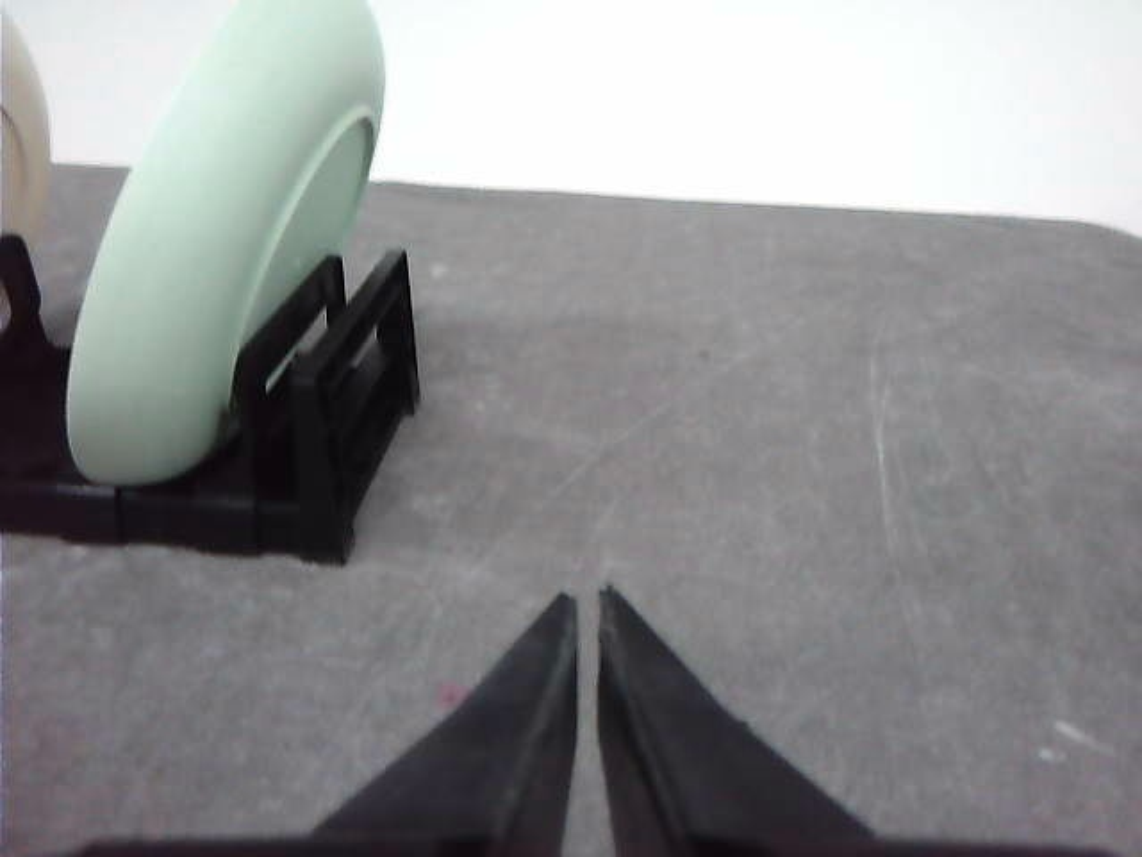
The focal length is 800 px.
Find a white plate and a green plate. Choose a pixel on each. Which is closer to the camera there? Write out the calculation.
White plate: pixel (16, 127), depth ~ 33.3 cm
Green plate: pixel (215, 232), depth ~ 21.9 cm
Depths: 21.9 < 33.3
Closer: green plate
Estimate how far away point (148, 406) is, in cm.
23.6
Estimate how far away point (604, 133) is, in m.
0.68
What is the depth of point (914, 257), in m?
0.60
